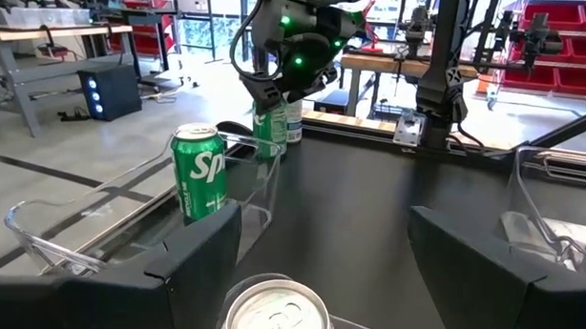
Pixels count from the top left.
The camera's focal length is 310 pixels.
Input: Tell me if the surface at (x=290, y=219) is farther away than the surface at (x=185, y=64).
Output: No
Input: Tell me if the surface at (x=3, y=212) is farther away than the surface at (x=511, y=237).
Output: Yes
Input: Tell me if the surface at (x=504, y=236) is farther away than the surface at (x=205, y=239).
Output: Yes
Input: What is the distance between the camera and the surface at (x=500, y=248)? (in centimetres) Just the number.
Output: 7.1
